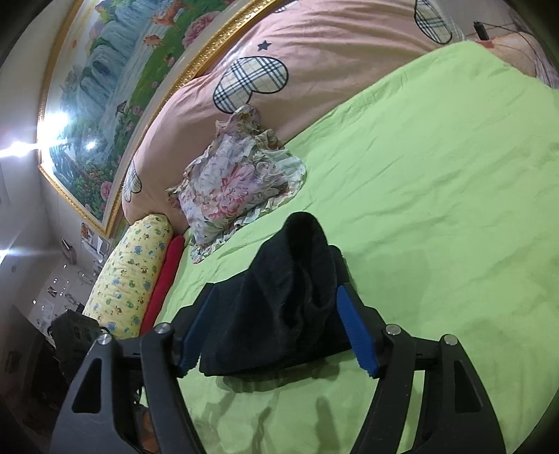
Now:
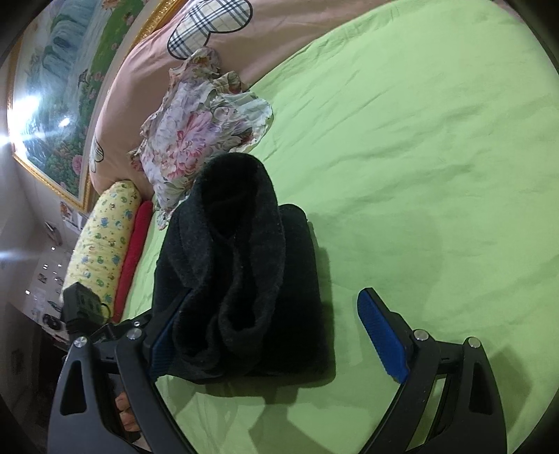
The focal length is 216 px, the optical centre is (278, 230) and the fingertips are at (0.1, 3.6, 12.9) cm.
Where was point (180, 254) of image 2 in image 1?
[265, 274]
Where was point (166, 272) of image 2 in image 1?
[251, 286]
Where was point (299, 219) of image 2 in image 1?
[337, 255]
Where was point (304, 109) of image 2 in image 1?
[333, 171]
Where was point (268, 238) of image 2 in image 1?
[323, 264]
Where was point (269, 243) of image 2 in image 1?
[324, 267]
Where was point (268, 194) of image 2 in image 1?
[321, 237]
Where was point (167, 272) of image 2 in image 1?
[252, 286]
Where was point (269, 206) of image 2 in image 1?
[322, 245]
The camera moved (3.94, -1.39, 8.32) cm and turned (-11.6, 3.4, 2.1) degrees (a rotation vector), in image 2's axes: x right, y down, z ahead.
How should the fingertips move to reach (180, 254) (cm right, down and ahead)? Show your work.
Same point in image 1: (265, 274)
Lens distortion: too large to triangulate
Depth ≈ 11.5 cm
Right of the camera ≈ -5.7 cm
Down from the camera ≈ 1.4 cm
Offset = (right, down, depth) - fingertips = (-5.7, 1.4, 11.5) - (0.1, 3.6, 12.9) = (-5.8, -2.2, -1.4) cm
Is that point where the fingertips would close? no
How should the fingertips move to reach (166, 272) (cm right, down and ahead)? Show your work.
Same point in image 1: (251, 286)
Lens distortion: too large to triangulate
Depth ≈ 11.8 cm
Right of the camera ≈ -6.9 cm
Down from the camera ≈ 2.6 cm
Offset = (right, down, depth) - fingertips = (-6.9, 2.6, 11.8) - (0.1, 3.6, 12.9) = (-7.0, -1.0, -1.1) cm
Is that point where the fingertips would close? no
